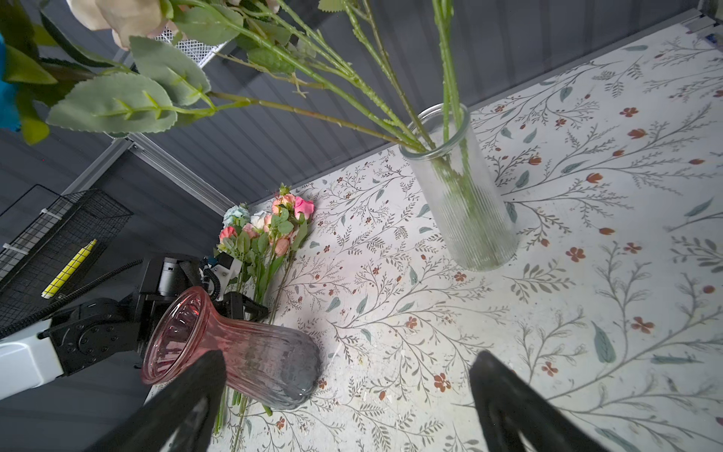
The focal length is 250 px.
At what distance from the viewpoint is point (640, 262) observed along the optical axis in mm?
256

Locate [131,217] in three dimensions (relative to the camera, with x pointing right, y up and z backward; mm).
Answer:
(-628, 7, -735)

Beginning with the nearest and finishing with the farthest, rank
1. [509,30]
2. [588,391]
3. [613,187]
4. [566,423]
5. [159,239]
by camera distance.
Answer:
1. [566,423]
2. [588,391]
3. [613,187]
4. [509,30]
5. [159,239]

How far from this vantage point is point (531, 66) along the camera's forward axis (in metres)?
0.474

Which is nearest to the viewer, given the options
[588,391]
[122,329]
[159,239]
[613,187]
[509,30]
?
[588,391]

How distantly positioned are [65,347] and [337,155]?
602mm

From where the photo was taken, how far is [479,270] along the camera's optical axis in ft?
1.094

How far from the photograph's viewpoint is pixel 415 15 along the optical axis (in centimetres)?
44.3

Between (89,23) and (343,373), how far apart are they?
43.2 cm

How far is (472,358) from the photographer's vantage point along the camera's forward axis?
0.966 ft

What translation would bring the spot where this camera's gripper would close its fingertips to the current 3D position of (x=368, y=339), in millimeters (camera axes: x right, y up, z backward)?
(32, -117, -286)

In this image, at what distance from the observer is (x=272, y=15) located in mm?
240

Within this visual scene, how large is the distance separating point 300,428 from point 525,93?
63.7 cm

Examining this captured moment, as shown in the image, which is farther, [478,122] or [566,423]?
[478,122]

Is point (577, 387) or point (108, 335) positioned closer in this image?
point (577, 387)

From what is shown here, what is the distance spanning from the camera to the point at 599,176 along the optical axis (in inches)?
12.51

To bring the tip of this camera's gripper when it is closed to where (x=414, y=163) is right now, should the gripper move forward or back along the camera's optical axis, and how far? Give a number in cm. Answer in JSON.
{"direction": "forward", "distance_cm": 15.2}

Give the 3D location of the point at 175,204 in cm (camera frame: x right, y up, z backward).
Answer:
(-57.3, 4.9, -84.0)

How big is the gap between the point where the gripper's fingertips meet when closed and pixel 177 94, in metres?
0.162

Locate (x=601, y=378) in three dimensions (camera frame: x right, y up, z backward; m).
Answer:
(0.230, -0.135, -0.230)

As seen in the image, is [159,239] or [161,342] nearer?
[161,342]

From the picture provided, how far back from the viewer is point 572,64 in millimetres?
437

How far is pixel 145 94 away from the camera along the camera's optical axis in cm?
13.8

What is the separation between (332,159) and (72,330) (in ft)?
1.934

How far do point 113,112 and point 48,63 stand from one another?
1.26 inches

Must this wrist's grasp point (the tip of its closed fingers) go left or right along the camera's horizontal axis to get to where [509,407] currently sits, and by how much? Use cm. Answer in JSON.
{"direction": "right", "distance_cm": 5.0}

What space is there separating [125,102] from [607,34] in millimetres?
667
